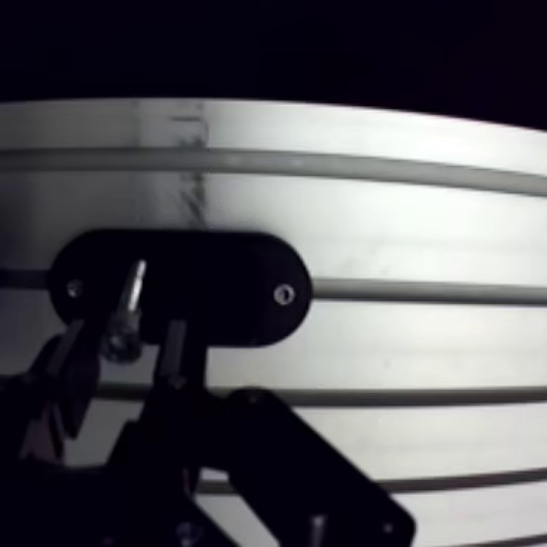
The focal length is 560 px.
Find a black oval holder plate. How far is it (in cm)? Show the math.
Location: (220, 275)
Endpoints: (47, 281), (311, 292)
Apparent span = sqrt((311 - 47)**2 + (292 - 281)**2) = 264 px
Physical span ~ 10.5 cm
Depth = focal length * physical span / apparent span = 560 * 10.5 / 264 = 22.3 cm
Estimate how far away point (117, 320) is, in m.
0.18
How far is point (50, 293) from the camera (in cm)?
21.7
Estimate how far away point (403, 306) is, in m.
0.23
